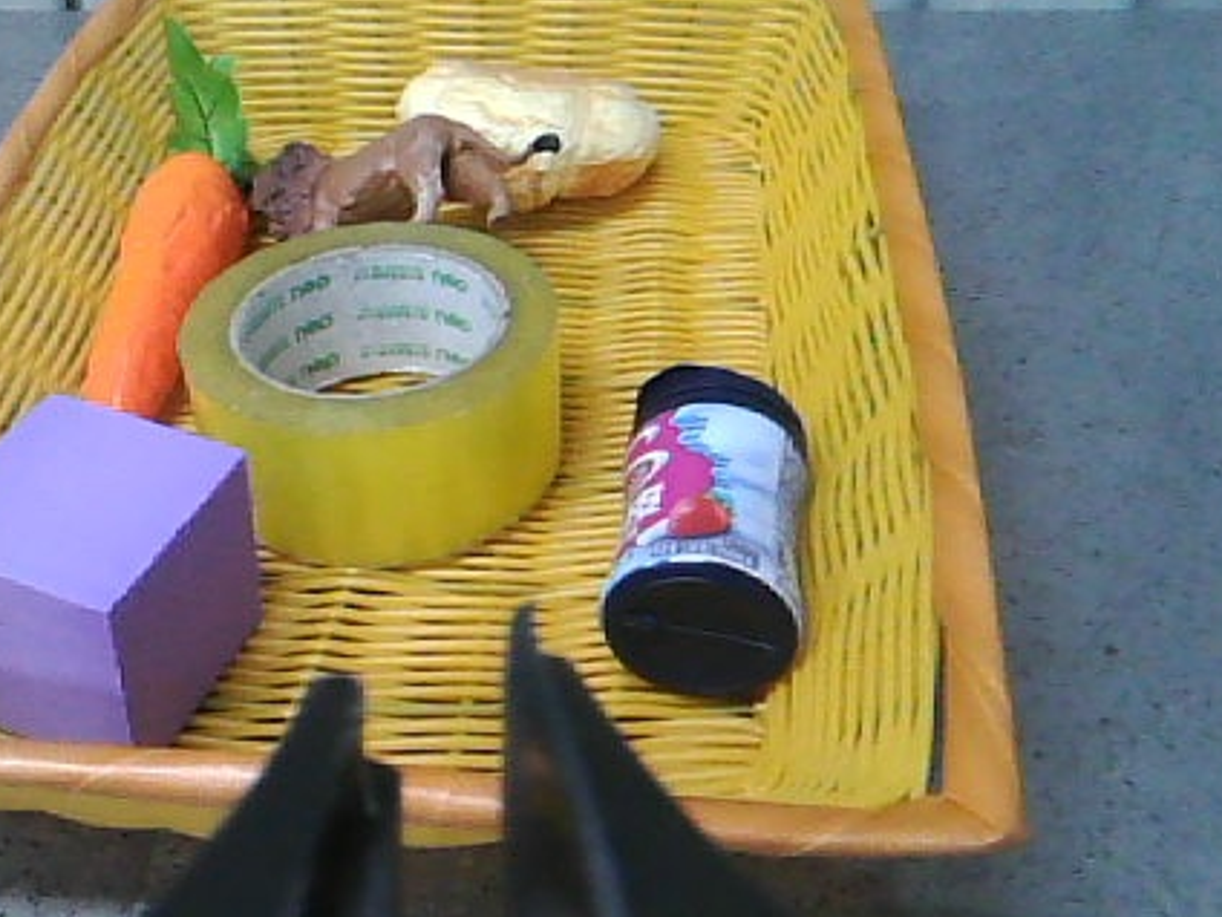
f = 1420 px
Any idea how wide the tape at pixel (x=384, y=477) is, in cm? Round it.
~10 cm

